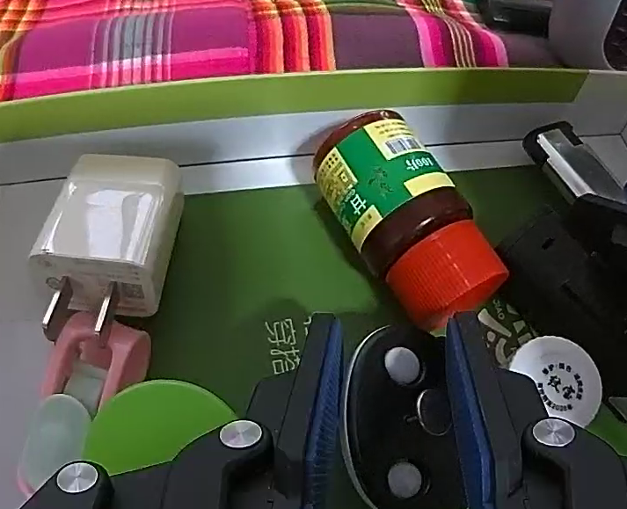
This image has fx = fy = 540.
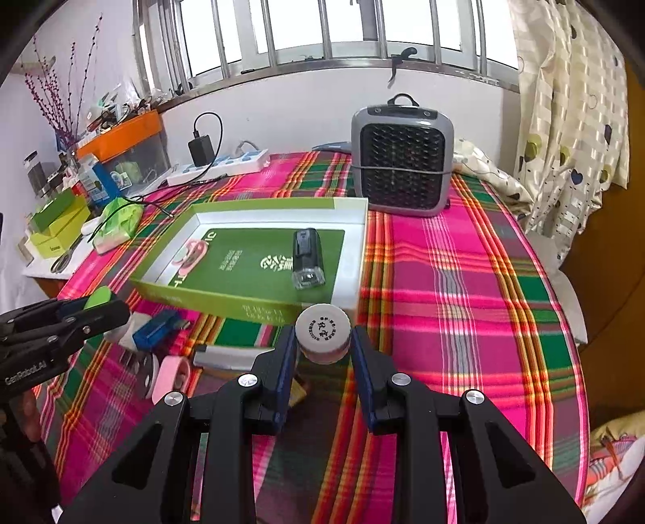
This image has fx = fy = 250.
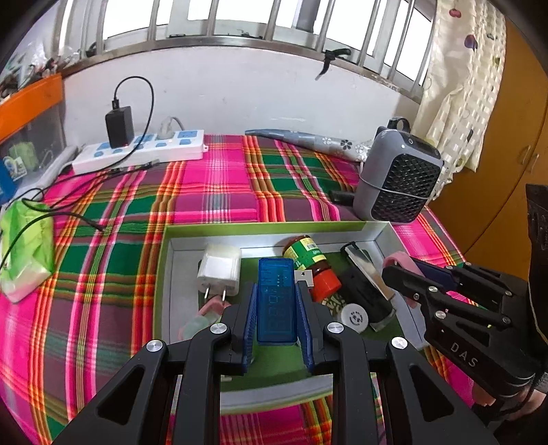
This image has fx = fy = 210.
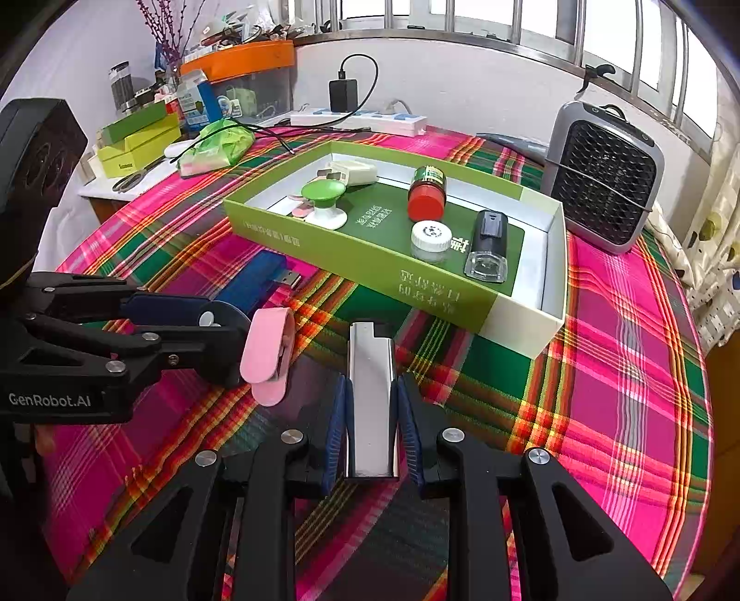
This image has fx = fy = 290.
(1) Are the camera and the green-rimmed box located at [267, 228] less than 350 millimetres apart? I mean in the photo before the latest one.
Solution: Yep.
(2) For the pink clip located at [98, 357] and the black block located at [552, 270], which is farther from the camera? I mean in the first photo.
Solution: The black block.
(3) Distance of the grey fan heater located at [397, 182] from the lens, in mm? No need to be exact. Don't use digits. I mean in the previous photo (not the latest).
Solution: Two hundred sixteen millimetres.
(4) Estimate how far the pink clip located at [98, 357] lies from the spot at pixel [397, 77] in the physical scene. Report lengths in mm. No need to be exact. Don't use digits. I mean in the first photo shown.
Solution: One hundred ten millimetres.
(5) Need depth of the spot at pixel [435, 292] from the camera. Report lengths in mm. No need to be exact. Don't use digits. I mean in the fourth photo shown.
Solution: One hundred forty-three millimetres.
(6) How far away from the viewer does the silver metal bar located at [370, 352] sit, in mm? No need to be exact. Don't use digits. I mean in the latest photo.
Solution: One hundred twenty-eight millimetres.
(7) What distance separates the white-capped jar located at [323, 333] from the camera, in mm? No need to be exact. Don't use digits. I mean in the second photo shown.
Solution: One hundred fourteen millimetres.
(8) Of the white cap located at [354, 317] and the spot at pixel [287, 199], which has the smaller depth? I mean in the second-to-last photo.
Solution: The white cap located at [354, 317].
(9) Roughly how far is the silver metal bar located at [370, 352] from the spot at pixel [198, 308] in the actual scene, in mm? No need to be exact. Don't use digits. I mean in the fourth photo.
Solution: One hundred three millimetres.
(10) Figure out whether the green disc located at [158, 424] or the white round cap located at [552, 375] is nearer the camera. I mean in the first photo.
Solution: The green disc.
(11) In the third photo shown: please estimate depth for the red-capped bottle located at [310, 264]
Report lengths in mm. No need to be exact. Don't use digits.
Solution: One hundred sixty-nine millimetres.
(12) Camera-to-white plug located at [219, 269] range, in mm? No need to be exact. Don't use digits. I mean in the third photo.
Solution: One hundred fifty-five millimetres.
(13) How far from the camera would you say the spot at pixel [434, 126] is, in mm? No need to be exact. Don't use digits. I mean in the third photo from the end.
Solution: Two hundred one millimetres.
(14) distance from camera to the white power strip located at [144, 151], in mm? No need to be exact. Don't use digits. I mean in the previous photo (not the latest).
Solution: Two hundred seventy-six millimetres.
